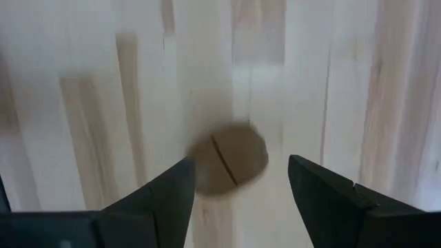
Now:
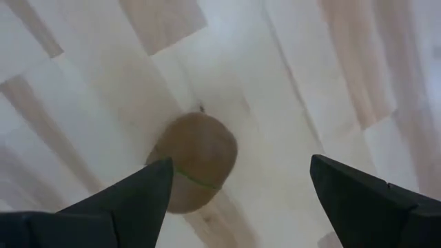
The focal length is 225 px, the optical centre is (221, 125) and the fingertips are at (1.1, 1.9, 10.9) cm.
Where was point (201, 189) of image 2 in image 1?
[228, 181]
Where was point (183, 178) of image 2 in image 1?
[221, 166]
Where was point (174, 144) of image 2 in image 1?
[227, 141]
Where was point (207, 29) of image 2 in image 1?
[281, 67]
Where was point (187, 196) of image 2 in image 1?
[215, 182]
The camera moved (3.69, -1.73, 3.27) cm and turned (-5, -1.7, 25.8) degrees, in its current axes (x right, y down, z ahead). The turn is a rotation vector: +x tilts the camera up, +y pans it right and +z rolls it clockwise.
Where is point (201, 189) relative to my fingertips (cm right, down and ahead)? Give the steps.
In image 1: (228, 181)
Lens distortion: small
Without the rotation = (228, 181) rotated by (5, 1.7, -25.8) degrees = (253, 151)
Shift in x = 253 - 201 = 52 px
Pixels from centre = 253 - 221 = 32 px
Depth = (focal length * move right - pixels from centre * move ahead) / shift = (225 * 3.69 - 32 * 3.27) / 52 = (830.25 - 104.64) / 52 = 725.61 / 52 = 14.0 cm
Right of the camera = (x - centre x) * depth / focal length = (201 - 221) * 14.0 / 225 = -1.2 cm
Down from the camera = (y - centre y) * depth / focal length = (189 - 125) * 14.0 / 225 = 4.0 cm
Offset = (right, down, depth) - fingertips = (-1.2, 4.0, 14.0) - (1.1, 1.9, 10.9) = (-2.3, 2.1, 3.1) cm
Is that point where the fingertips would close? no
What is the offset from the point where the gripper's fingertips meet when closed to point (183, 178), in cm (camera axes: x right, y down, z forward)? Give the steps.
In image 1: (221, 166)
Lens distortion: small
Without the rotation = (221, 166) rotated by (5, 1.7, -25.8) degrees = (241, 141)
Shift in x = 241 - 183 = 58 px
Pixels from centre = 241 - 221 = 20 px
Depth = (focal length * move right - pixels from centre * move ahead) / shift = (225 * 3.69 - 20 * 3.27) / 58 = (830.25 - 65.4) / 58 = 764.85 / 58 = 13.2 cm
Right of the camera = (x - centre x) * depth / focal length = (183 - 221) * 13.2 / 225 = -2.2 cm
Down from the camera = (y - centre y) * depth / focal length = (178 - 125) * 13.2 / 225 = 3.1 cm
Offset = (right, down, depth) - fingertips = (-2.2, 3.1, 13.2) - (1.1, 1.9, 10.9) = (-3.3, 1.2, 2.3) cm
Is that point where the fingertips would close? no
